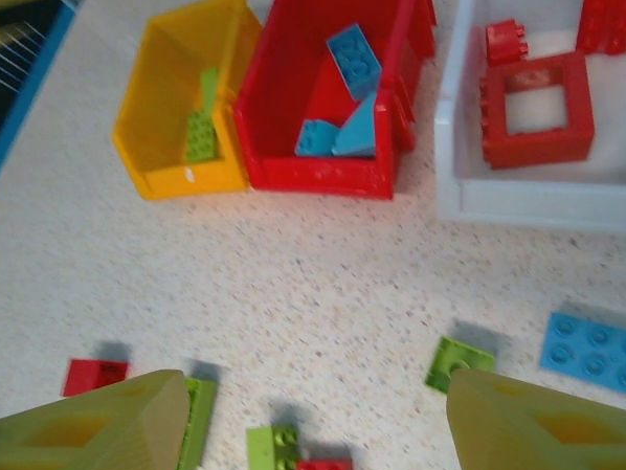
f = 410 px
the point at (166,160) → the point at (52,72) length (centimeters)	38.9
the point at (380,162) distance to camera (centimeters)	27.2
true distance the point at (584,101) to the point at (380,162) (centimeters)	12.7
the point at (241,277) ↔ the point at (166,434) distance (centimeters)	26.7
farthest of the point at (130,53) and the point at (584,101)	point at (130,53)
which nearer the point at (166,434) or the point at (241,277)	point at (166,434)
